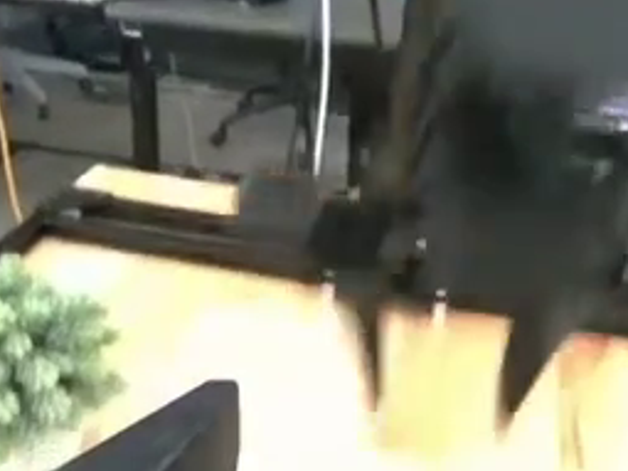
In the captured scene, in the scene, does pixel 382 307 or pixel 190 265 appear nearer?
pixel 382 307

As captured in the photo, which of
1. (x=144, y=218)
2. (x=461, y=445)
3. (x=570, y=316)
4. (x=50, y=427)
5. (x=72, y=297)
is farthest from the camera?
(x=144, y=218)

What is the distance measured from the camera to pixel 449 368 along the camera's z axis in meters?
0.687

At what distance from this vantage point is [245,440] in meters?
0.600

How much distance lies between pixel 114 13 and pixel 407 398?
0.757 metres

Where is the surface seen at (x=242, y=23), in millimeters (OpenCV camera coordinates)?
(-98, -291, 1118)

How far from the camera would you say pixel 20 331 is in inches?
19.54

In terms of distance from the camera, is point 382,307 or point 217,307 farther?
point 217,307

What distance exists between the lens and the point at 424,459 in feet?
1.926

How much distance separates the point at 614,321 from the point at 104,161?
276.5cm

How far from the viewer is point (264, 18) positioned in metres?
1.128

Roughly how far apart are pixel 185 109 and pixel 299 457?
316.9cm

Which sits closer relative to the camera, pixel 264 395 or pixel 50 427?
pixel 50 427

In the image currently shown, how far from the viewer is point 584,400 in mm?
656

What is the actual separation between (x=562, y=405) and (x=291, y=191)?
43.5 centimetres

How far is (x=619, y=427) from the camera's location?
626 millimetres

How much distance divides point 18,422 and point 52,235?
1.333 ft

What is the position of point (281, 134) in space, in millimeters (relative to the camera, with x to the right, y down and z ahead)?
(-137, -437, 3512)

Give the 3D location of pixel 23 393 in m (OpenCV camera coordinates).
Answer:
(-0.177, 0.097, 0.488)

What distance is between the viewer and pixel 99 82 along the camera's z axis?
378.8 cm

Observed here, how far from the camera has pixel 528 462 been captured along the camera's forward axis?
588 millimetres

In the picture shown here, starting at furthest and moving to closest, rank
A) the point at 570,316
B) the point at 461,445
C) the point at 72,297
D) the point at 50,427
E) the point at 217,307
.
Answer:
the point at 217,307 → the point at 461,445 → the point at 72,297 → the point at 50,427 → the point at 570,316

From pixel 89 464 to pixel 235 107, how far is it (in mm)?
3672
